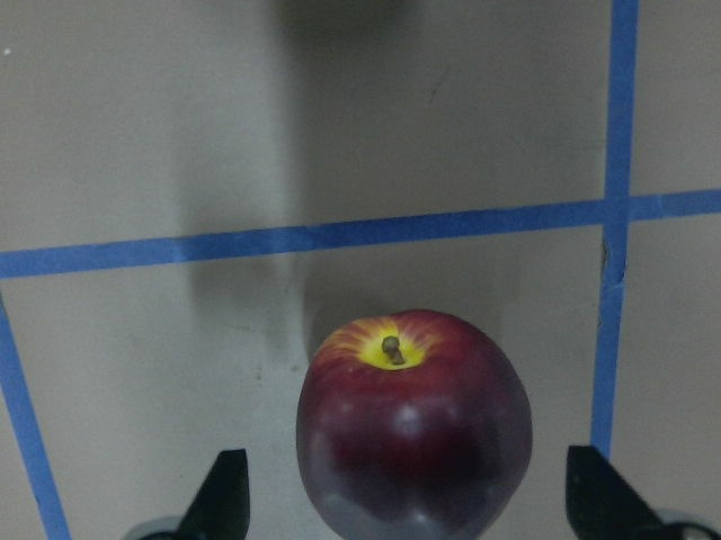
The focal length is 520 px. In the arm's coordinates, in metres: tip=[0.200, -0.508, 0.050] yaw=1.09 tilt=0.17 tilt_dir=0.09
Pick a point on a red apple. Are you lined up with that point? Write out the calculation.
Red apple: at (414, 424)
Where the gripper would land: (404, 459)
Offset right in the image ≈ 0.002 m
Offset up in the image ≈ 0.013 m
Image right, in the arm's axes = (cos(yaw), sin(yaw)) = (cos(1.09), sin(1.09)) = (0.462, 0.887)
Image up, in the arm's axes = (-sin(yaw), cos(yaw)) = (-0.887, 0.462)
Move = offset right × image right + offset up × image up = 0.002 × (0.462, 0.887) + 0.013 × (-0.887, 0.462) = (-0.011, 0.008) m
Goal = tip + move = (0.200, -0.508) + (-0.011, 0.008) = (0.189, -0.500) m
Distance to move = √((-0.011)² + 0.008²) = 0.014 m
Lined up (within 0.02 m)? 0.014 < 0.02, so yes
